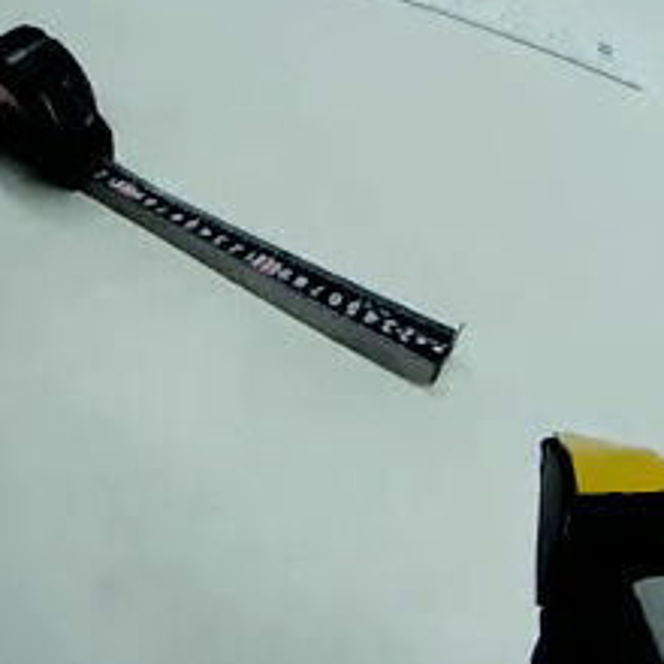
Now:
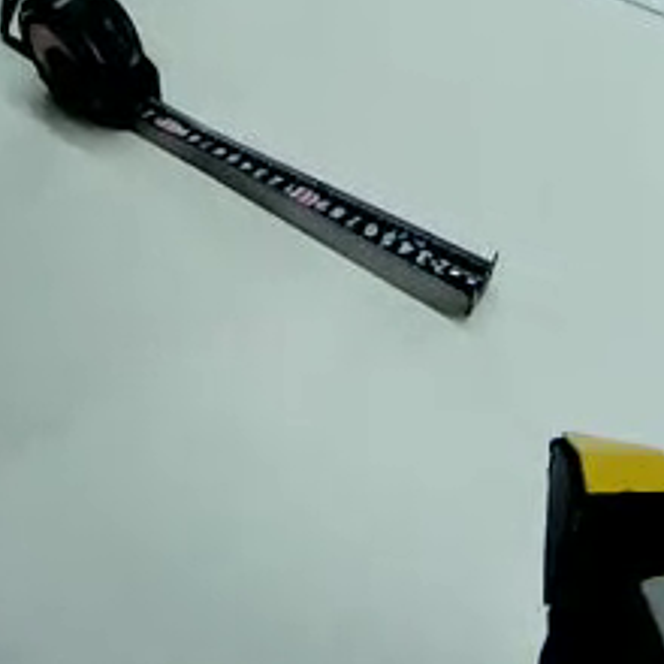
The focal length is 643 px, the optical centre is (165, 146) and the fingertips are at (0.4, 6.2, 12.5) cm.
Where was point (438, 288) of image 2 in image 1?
[403, 356]
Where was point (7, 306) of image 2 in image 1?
out of view
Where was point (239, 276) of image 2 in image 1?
[199, 340]
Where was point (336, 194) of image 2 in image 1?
[299, 263]
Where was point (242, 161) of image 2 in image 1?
[201, 227]
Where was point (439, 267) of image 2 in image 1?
[404, 335]
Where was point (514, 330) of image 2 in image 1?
[478, 393]
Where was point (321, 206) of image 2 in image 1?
[283, 275]
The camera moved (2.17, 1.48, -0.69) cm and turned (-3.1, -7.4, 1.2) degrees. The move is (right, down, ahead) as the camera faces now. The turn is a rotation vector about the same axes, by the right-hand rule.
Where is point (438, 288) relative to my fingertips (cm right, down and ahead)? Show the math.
In image 1: (403, 356)
Lens distortion: significant, but it mostly cancels in the depth
Without the rotation = (403, 356) rotated by (3.1, 7.4, -1.2) degrees = (502, 323)
Parallax in x = 502 − 438 = 64 px
Pixels from centre = 502 − 165 = 337 px
Depth = (focal length × move right − pixels from centre × move ahead) / parallax = (643 × 2.17 − 337 × (-0.69)) / 64 = (1395.31 − (-232.53)) / 64 = 1627.84 / 64 = 25.4 cm
Right of the camera ≈ 11.8 cm
Down from the camera ≈ 6.2 cm
From the fingertips = (right, down, depth) − fingertips = (11.8, 6.2, 25.4) − (0.4, 6.2, 12.5) = (11.4, 0.0, 12.9) cm
Between the fingers? no
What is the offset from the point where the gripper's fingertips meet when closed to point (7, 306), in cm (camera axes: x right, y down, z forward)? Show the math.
In image 1: out of view, so can't triangulate
Depth ≈ 31.9 cm
Right of the camera ≈ -8.2 cm
Down from the camera ≈ 8.3 cm
From the fingertips = (right, down, depth) − fingertips = (-8.2, 8.3, 31.9) − (0.4, 6.2, 12.5) = (-8.6, 2.1, 19.4) cm
Between the fingers? no
